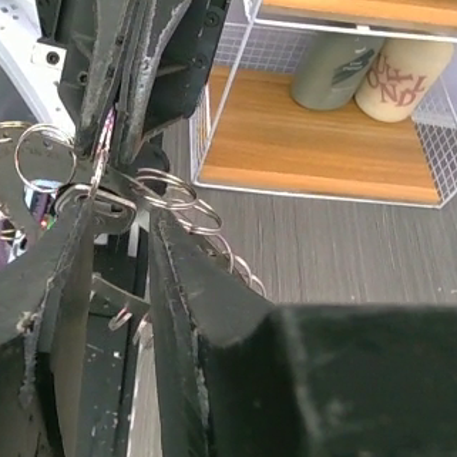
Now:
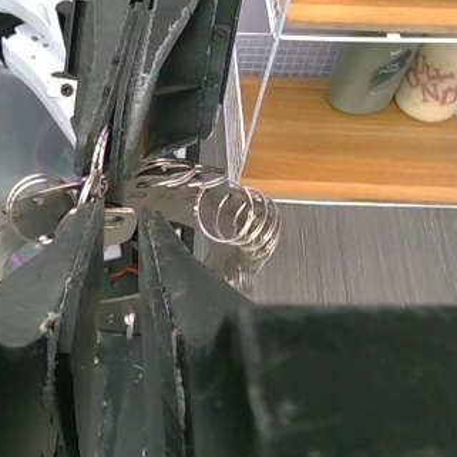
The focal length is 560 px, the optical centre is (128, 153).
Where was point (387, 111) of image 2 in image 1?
[347, 109]
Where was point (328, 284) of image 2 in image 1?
[282, 273]
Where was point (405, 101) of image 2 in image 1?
[364, 101]
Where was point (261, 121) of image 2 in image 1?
[226, 111]
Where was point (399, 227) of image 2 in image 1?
[352, 220]
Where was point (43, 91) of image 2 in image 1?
[11, 64]
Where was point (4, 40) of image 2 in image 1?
out of view
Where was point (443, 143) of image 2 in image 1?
[398, 143]
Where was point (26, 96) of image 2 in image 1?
out of view
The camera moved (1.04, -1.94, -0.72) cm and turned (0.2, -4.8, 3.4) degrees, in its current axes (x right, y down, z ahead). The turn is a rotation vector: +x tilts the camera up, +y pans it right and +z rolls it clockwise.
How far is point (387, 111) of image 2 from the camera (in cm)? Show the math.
Match in image 1: (347, 109)
Lens distortion: small
Corrected for the turn = (347, 109) rotated by (-0.2, 4.8, -3.4) degrees = (400, 95)
Parallax in y = 95 - 111 = -16 px
Pixels from centre = 95 - 153 = -58 px
Depth = (focal length * move down - pixels from centre * move ahead) / parallax = (560 * (-1.94) - (-58) * (-0.72)) / (-16) = (-1086.4 - 41.76) / (-16) = -1128.16 / (-16) = 70.5 cm
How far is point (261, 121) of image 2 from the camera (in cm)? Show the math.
Match in image 1: (226, 111)
Lens distortion: small
Corrected for the turn = (226, 111) rotated by (-0.2, 4.8, -3.4) degrees = (272, 105)
Parallax in y = 105 - 121 = -16 px
Pixels from centre = 105 - 153 = -48 px
Depth = (focal length * move down - pixels from centre * move ahead) / parallax = (560 * (-1.94) - (-48) * (-0.72)) / (-16) = (-1086.4 - 34.56) / (-16) = -1120.96 / (-16) = 70.1 cm
